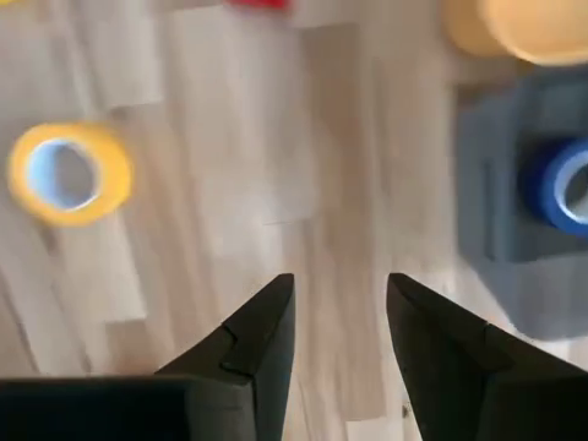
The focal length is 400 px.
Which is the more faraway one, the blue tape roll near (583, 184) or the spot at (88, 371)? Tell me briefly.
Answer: The spot at (88, 371).
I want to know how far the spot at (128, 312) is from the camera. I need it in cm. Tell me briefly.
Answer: About 28.8 centimetres from the camera.
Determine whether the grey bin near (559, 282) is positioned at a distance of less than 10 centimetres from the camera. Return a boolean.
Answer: False
